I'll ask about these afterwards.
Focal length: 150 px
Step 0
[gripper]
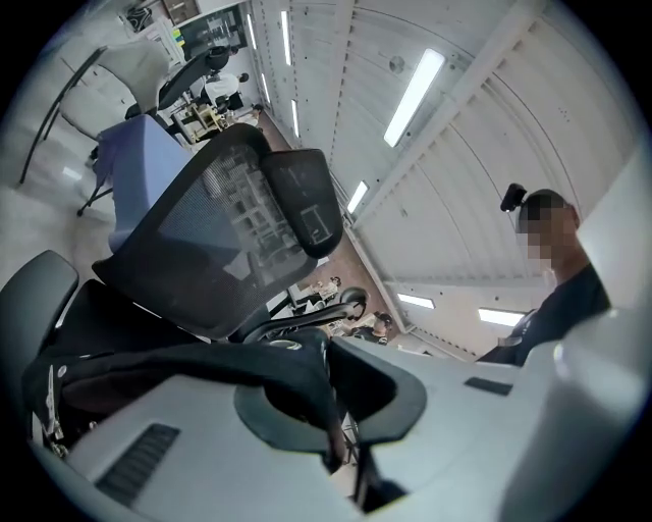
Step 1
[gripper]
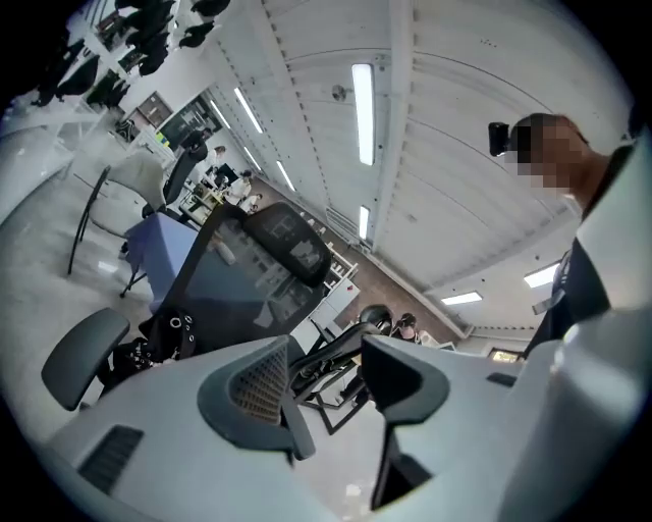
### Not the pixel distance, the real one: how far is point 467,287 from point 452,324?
approx. 1.56 m

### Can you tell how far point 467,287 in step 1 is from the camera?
approx. 2.51 m

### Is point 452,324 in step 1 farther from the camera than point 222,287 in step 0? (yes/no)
yes

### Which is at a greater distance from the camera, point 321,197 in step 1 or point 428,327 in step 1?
point 321,197 in step 1

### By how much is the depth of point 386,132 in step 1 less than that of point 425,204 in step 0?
0.48 m

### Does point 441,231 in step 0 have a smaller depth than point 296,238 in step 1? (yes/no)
no

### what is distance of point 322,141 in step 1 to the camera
approx. 2.66 m

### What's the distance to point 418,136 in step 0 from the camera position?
approx. 1.38 m

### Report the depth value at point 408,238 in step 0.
approx. 2.93 m

